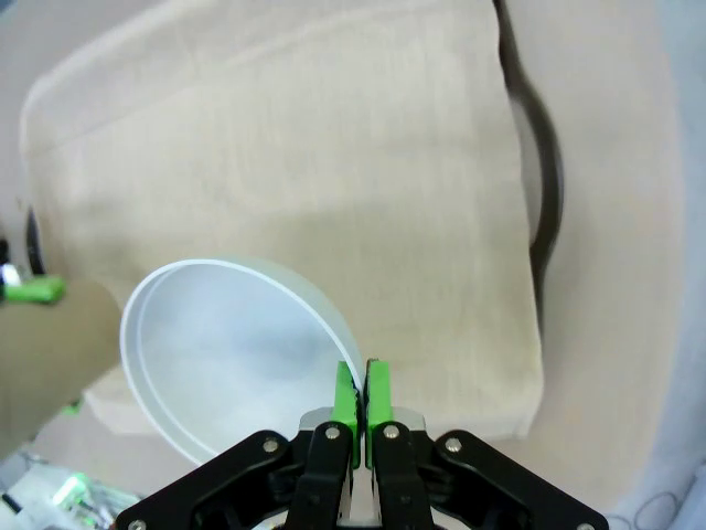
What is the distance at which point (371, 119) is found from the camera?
225 mm

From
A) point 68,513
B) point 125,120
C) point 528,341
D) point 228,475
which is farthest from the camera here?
point 68,513

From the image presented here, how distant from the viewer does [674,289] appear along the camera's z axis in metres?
0.20

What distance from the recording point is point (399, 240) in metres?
0.24

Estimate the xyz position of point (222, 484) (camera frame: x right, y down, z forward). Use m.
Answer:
(-0.030, 0.050, 0.086)

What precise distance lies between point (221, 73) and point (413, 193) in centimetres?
15.5

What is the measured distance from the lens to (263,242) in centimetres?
26.9

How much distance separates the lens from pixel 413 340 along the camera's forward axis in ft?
0.83

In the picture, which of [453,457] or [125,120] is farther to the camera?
[125,120]

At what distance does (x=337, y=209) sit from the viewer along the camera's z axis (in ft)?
0.81

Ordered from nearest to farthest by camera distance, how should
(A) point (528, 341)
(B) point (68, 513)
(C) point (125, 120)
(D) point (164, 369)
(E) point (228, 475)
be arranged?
1. (E) point (228, 475)
2. (D) point (164, 369)
3. (A) point (528, 341)
4. (C) point (125, 120)
5. (B) point (68, 513)

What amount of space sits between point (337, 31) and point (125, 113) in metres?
0.19

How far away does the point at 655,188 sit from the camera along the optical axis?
0.619ft

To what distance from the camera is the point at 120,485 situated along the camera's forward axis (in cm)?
45.2

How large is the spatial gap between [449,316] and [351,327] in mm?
65

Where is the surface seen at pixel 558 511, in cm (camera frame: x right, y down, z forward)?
(4.9, 5.3, 7.1)

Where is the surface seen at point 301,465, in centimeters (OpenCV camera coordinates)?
(-1.1, 5.1, 10.0)

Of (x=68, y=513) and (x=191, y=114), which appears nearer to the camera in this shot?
(x=191, y=114)

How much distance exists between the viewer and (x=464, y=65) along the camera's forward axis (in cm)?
20.1

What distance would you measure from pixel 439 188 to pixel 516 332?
0.334ft

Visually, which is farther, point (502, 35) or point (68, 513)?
point (68, 513)

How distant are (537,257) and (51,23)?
0.52 m

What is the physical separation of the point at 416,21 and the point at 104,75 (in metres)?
0.27
